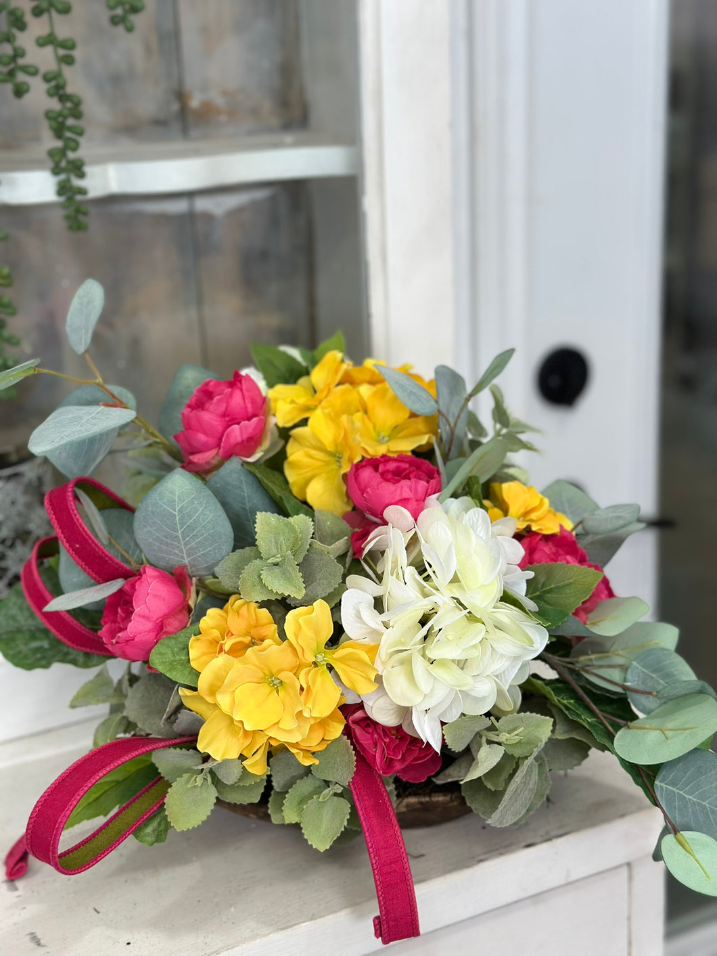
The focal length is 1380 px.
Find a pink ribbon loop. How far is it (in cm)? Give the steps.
Location: (385, 856)
Opposite edges: (355, 747), (404, 939)
Span in pixels = √((404 − 355)² + (939 − 747)²) = 198 px
Real span ≈ 14.4 cm
Depth = focal length × real span ÷ span in pixels = 1380 × 14.4 ÷ 198 = 100.4 cm
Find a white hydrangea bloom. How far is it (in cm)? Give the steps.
Location: (444, 618)
Opposite edges: (431, 743), (458, 500)
Span in pixels = √((458 − 431)² + (743 − 500)²) = 244 px
Real span ≈ 17.8 cm
Depth = focal length × real span ÷ span in pixels = 1380 × 17.8 ÷ 244 = 100.7 cm
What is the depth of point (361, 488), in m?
1.069
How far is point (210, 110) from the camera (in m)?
1.354
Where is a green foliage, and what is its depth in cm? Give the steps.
Location: (76, 425)
Opposite edges: (28, 442), (132, 409)
Span in pixels = √((132 − 28)² + (442 − 409)²) = 109 px
Real span ≈ 8.0 cm
Depth = focal length × real span ÷ span in pixels = 1380 × 8.0 ÷ 109 = 101.3 cm
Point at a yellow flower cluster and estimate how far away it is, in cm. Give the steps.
Location: (272, 682)
Opposite edges: (184, 701), (375, 657)
Span in pixels = √((375 − 184)² + (701 − 657)²) = 196 px
Real span ≈ 14.4 cm
Depth = focal length × real span ÷ span in pixels = 1380 × 14.4 ÷ 196 = 101.4 cm
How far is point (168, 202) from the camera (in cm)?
135.2
